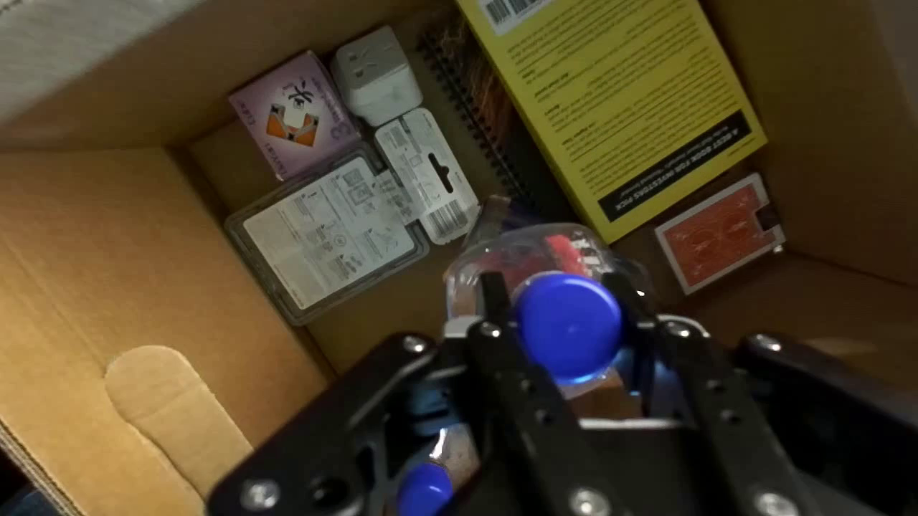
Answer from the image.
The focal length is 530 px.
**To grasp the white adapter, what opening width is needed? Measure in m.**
0.049 m.

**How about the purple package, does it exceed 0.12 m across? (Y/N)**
N.

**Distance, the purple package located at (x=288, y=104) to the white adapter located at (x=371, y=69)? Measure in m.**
0.059 m.

